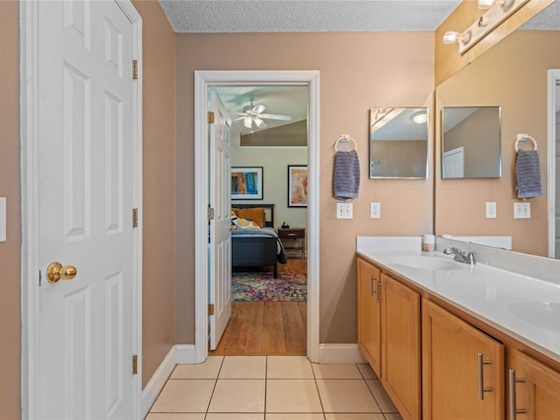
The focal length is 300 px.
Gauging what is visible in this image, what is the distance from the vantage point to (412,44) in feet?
7.43

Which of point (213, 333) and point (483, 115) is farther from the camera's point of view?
point (213, 333)

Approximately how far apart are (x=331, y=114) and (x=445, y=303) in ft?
5.05

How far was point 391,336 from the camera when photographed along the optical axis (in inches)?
64.0

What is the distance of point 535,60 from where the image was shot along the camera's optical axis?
4.68 feet

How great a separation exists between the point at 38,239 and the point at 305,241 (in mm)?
5890

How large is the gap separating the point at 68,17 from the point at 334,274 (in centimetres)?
204

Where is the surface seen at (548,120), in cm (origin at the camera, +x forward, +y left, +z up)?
(133, -115, 38)

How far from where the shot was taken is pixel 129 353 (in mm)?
1487

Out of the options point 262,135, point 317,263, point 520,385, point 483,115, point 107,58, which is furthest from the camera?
point 262,135

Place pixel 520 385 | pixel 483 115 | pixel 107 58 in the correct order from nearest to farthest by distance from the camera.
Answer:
pixel 520 385
pixel 107 58
pixel 483 115

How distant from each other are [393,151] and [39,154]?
2.10m

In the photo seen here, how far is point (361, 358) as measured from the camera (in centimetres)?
224

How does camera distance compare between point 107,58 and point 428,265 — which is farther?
point 428,265

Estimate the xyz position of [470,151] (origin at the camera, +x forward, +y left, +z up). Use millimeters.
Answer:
(1973, -1219, 376)

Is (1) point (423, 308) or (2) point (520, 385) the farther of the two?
(1) point (423, 308)

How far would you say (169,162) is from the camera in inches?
82.8

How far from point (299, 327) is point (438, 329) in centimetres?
187

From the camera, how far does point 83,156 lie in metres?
1.12

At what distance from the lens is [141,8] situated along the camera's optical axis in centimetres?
164

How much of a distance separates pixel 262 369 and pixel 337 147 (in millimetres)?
1693

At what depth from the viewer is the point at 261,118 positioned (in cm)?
528

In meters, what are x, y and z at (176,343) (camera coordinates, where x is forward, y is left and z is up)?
(2.22, 0.77, -1.00)
